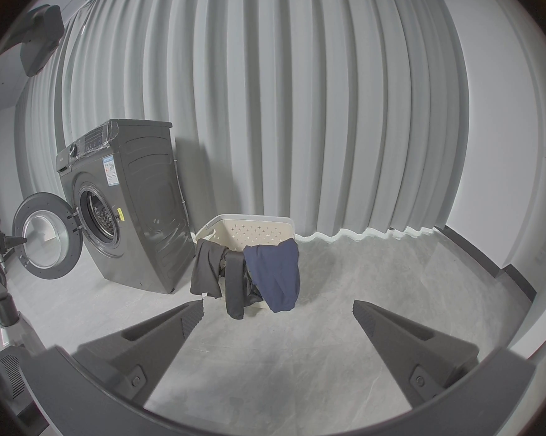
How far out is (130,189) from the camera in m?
0.498

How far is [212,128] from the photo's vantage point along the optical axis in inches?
34.12

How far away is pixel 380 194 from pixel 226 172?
1.121 meters

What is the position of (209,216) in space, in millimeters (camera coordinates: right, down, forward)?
(-479, -11, 1167)

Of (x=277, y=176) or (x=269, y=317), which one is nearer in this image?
(x=269, y=317)

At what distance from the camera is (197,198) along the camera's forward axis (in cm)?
107.7

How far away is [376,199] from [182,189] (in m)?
1.412

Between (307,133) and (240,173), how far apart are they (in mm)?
491

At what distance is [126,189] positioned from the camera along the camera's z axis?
482mm

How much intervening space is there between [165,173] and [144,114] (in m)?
0.627

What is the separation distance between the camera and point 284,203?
43.48 inches

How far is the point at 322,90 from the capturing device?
78.3cm

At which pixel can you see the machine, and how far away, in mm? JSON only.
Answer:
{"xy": [125, 200], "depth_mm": 481}

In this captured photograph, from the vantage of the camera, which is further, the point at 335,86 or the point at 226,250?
the point at 335,86

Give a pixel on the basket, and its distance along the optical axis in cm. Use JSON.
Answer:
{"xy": [249, 228], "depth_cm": 78.1}

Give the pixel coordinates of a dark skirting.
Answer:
(486, 262)

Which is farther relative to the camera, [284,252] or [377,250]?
[377,250]

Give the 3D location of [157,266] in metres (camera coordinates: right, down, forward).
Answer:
(-0.547, 0.227, 0.648)

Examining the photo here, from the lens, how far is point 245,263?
1.781 feet

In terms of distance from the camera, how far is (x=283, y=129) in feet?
2.889
